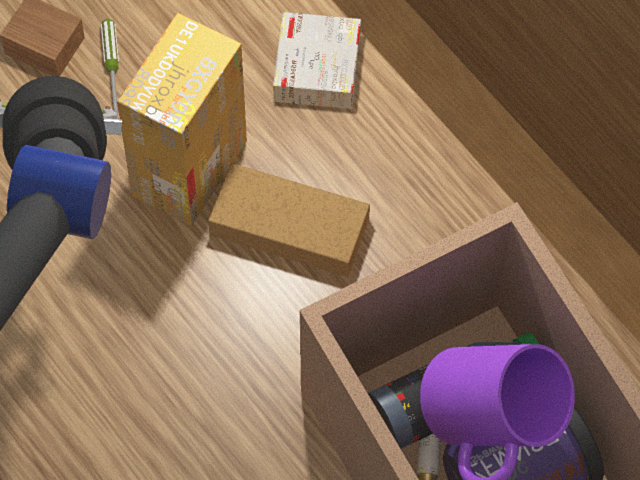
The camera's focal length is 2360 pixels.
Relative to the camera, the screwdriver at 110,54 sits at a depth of 2.15 m.
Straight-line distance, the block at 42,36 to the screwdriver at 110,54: 0.06 m.
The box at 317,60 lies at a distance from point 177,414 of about 0.35 m.
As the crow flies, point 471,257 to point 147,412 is 0.31 m.
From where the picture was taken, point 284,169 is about 2.12 m away.
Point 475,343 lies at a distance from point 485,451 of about 0.10 m.
